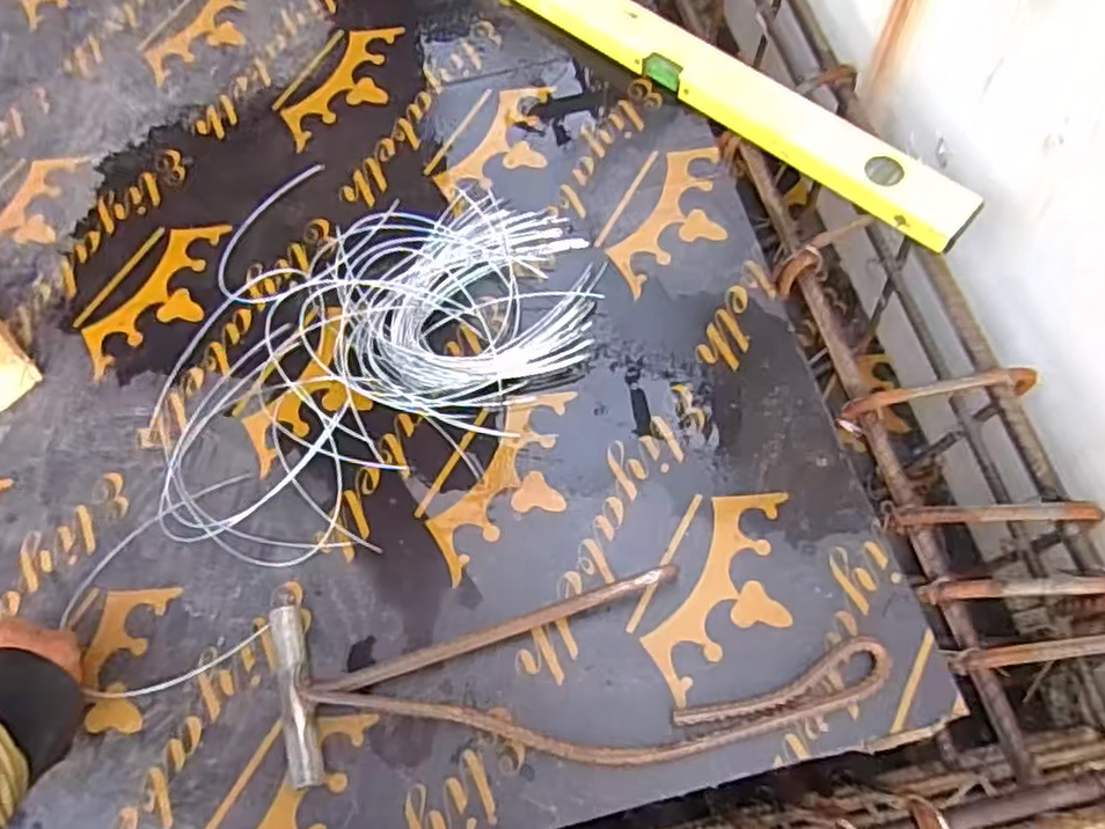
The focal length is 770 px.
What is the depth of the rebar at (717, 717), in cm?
50.4
